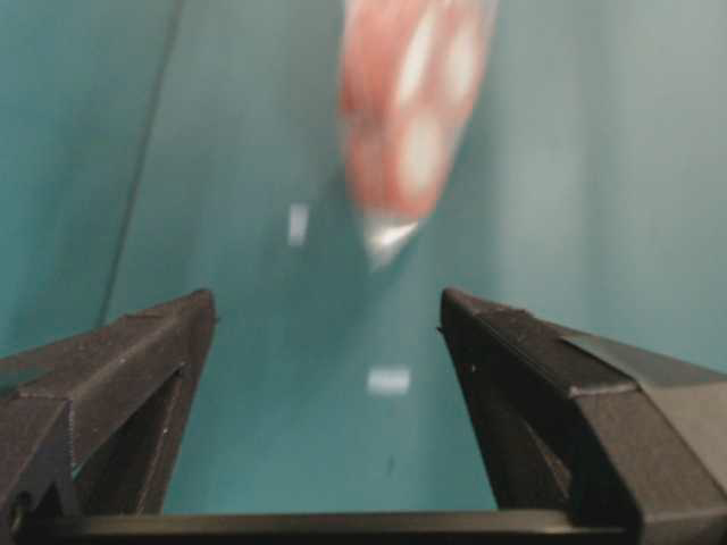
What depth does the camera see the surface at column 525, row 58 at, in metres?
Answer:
I'd estimate 0.380 m.
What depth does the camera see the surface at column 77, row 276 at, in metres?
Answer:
I'd estimate 0.318 m.
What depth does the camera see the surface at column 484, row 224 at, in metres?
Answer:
I'd estimate 0.329 m.
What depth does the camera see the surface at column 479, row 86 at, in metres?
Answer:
I'd estimate 0.370 m.
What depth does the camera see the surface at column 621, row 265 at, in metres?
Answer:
I'd estimate 0.319 m.
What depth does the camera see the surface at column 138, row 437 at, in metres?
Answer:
I'd estimate 0.124 m.
